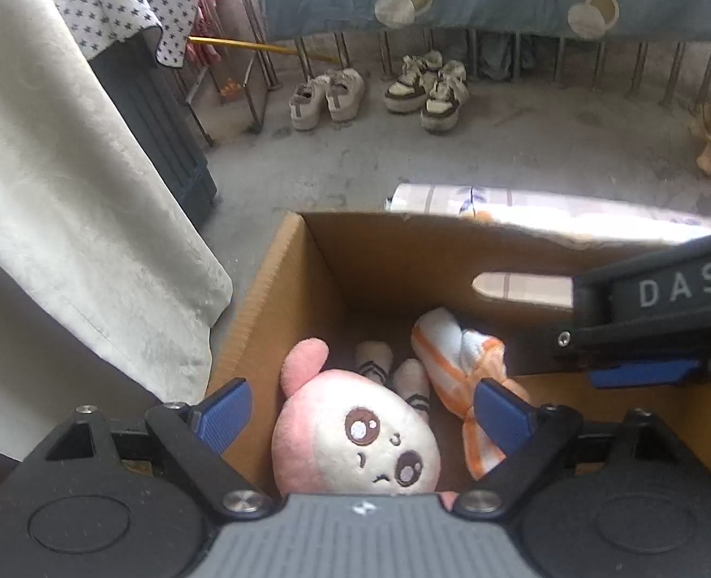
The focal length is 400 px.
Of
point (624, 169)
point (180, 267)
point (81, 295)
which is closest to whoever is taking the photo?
point (81, 295)

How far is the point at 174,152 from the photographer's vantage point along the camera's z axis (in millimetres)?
887

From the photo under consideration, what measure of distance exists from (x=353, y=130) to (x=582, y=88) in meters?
0.834

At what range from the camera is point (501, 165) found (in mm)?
979

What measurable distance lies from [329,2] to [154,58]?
0.643 m

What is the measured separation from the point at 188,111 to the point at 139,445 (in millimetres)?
1425

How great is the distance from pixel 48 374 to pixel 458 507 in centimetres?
67.6

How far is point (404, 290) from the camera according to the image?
275mm

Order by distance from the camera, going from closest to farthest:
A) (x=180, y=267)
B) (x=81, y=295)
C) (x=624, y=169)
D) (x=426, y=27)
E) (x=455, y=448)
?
(x=455, y=448) → (x=81, y=295) → (x=180, y=267) → (x=624, y=169) → (x=426, y=27)

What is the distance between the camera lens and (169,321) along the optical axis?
0.671 metres

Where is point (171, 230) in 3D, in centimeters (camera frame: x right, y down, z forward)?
(-32.8, -10.4, 66.3)

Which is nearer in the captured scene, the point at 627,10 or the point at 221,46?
the point at 627,10

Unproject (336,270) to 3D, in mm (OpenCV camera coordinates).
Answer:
(-13, -13, 277)

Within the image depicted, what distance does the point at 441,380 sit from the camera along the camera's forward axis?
0.240 m

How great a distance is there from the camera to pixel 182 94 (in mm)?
1213

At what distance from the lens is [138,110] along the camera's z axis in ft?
2.413

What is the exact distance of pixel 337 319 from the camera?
28.8 cm

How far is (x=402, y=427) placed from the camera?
0.194m

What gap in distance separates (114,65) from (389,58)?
920mm

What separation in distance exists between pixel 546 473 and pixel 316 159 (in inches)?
45.16

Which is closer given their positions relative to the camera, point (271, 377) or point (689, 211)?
point (271, 377)

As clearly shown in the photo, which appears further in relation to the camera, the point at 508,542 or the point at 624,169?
the point at 624,169

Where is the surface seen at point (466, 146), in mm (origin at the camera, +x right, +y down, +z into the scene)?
(306, -396, 1044)
